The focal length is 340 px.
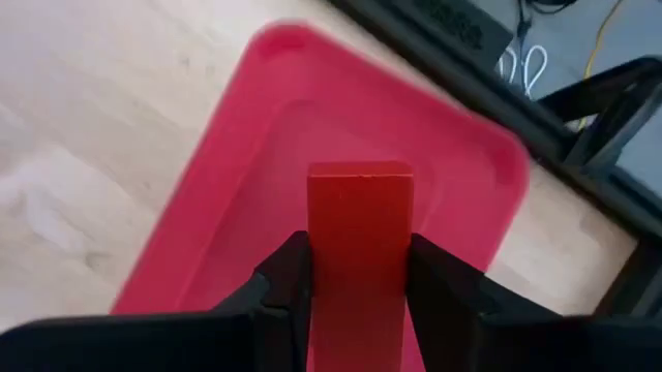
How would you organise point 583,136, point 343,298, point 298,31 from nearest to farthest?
point 343,298
point 298,31
point 583,136

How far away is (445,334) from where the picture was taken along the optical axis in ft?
0.234

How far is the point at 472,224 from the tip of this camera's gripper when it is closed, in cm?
8.4

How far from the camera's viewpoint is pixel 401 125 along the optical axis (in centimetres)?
19.6

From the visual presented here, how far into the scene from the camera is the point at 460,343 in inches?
2.54

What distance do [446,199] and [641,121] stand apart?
0.352 feet

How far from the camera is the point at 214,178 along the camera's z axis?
194 millimetres

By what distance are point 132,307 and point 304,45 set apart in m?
0.171

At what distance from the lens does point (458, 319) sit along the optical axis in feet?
0.213

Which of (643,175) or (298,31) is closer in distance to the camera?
(298,31)

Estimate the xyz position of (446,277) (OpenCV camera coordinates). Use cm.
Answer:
(2.5, 2.0, 7.3)

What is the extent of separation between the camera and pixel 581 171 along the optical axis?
7.31 inches

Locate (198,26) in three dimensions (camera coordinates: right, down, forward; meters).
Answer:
(-0.078, -0.095, 0.194)

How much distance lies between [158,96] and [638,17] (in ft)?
5.163

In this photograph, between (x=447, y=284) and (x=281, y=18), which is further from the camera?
(x=281, y=18)

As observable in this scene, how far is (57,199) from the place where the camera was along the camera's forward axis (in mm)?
187

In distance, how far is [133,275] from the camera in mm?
190

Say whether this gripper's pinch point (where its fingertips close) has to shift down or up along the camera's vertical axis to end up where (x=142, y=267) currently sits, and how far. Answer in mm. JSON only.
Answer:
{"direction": "down", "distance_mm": 27}

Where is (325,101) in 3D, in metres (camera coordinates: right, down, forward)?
(-0.004, -0.051, 0.198)

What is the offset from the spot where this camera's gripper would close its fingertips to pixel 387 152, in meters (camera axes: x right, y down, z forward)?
(0.023, -0.040, 0.091)

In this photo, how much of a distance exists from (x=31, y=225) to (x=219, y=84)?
132 millimetres

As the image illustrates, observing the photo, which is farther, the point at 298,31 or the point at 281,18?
the point at 281,18

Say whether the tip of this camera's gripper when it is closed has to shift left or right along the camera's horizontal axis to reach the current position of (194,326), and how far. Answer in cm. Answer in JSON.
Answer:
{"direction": "left", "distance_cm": 2.5}

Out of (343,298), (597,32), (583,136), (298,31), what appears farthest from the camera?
(597,32)

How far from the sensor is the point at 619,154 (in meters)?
0.180

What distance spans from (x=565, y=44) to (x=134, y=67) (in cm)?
134.8

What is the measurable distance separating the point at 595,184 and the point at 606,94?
0.058 meters
